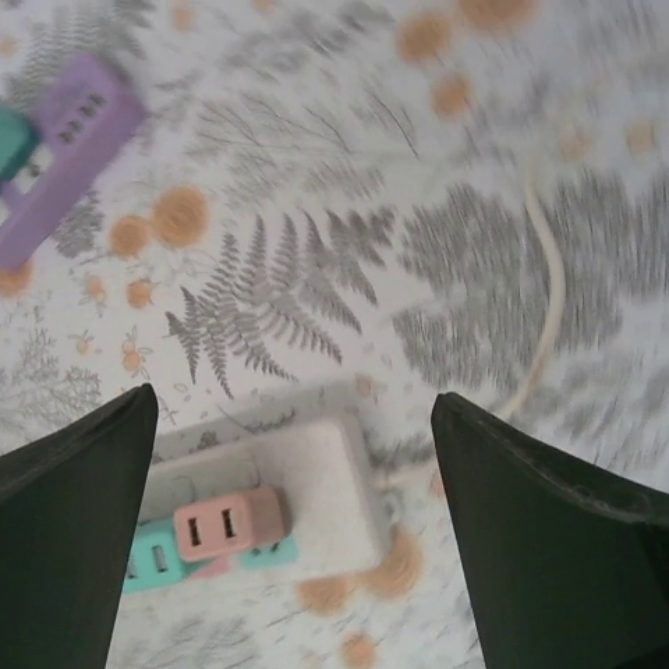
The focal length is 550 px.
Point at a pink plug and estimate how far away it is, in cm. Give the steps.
Position in the image: (239, 521)
Edge pixels: (176, 536), (285, 511)
Span in the image = √((285 − 176)² + (536 − 511)²) = 112 px
Real span ≈ 5.3 cm
Distance = focal length × real span / span in the image = 550 × 5.3 / 112 = 26.0 cm
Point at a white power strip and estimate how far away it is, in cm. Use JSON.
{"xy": [314, 460], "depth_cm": 28.0}
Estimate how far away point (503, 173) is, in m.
0.281
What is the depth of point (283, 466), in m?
0.286
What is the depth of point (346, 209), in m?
0.311
